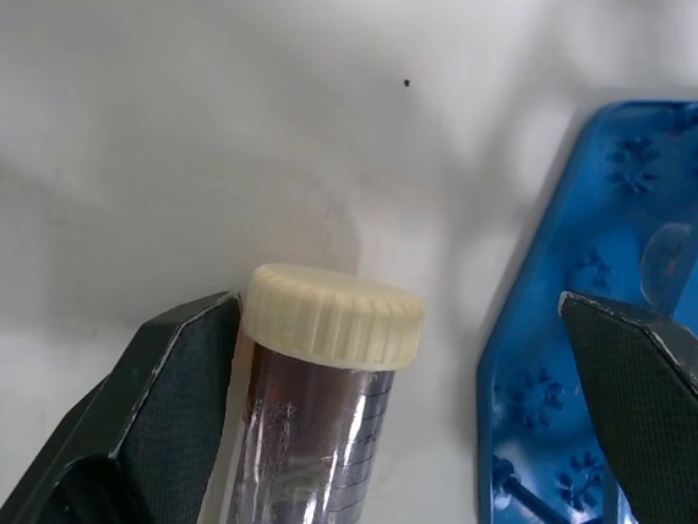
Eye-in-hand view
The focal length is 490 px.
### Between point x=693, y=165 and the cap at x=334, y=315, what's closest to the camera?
the cap at x=334, y=315

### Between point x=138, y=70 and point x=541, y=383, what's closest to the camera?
point x=138, y=70

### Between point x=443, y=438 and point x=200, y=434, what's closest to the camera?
point x=200, y=434

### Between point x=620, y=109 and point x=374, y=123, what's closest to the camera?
point x=374, y=123

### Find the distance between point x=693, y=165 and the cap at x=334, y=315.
4.8 inches

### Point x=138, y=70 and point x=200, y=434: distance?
2.6 inches

